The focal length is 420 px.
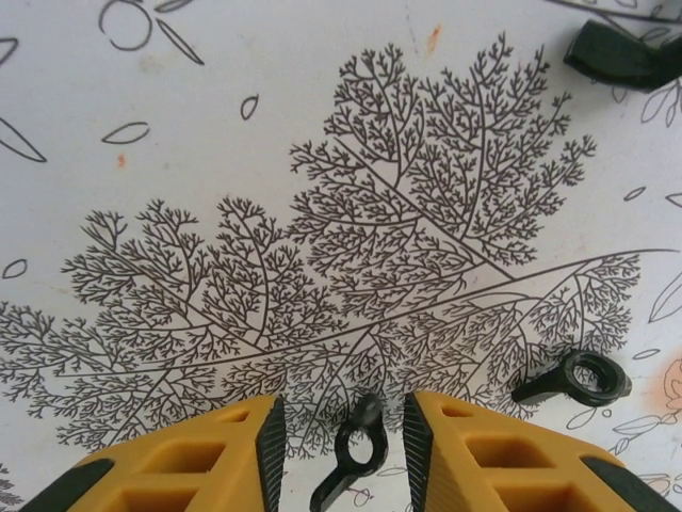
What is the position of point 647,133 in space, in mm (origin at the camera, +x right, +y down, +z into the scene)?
(54, -21, 72)

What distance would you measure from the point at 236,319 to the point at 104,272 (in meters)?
0.025

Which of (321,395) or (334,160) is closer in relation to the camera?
(334,160)

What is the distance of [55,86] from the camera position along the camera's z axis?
0.061 metres

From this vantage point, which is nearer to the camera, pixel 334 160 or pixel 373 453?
pixel 334 160

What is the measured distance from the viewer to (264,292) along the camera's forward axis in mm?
80

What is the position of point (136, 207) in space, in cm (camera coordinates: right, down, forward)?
(-3.3, -0.8, 7.0)

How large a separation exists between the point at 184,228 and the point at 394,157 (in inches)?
1.49

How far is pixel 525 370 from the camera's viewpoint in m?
0.095

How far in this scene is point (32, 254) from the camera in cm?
7.2

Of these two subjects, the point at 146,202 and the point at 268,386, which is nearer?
the point at 146,202

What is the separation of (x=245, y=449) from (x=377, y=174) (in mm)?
49

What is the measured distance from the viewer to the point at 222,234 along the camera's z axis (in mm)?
73

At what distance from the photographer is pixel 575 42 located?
0.062 m

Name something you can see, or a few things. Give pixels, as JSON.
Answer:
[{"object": "tiny black ring-shaped nut", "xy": [357, 453]}]

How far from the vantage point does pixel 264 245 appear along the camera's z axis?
75mm

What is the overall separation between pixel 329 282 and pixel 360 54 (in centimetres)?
3.9

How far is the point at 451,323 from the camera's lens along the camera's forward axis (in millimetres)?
87
